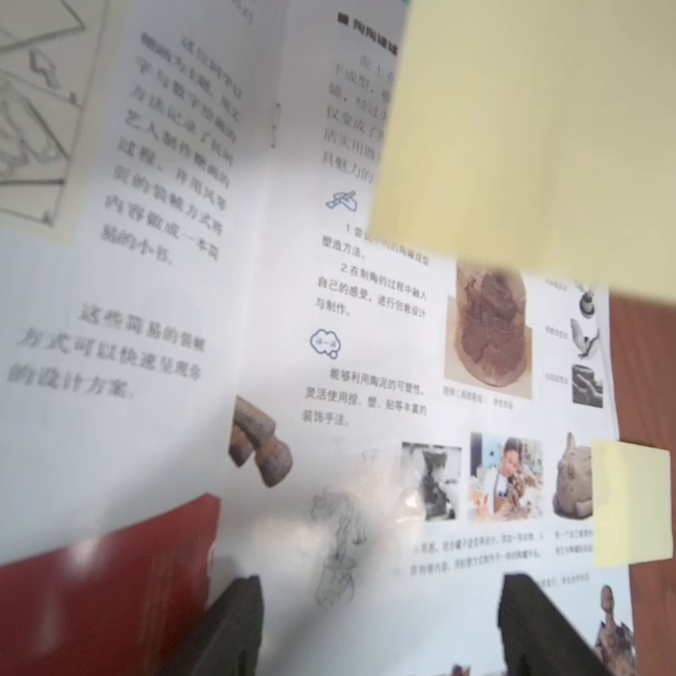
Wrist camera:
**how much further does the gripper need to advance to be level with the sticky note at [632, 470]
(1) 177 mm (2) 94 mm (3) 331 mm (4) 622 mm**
(2)

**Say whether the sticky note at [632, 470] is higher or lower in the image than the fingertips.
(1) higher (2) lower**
(1)

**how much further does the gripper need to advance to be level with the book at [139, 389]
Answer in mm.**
12 mm

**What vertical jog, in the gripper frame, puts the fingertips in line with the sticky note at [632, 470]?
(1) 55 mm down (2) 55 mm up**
(1)

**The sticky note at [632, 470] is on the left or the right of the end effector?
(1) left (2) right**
(2)

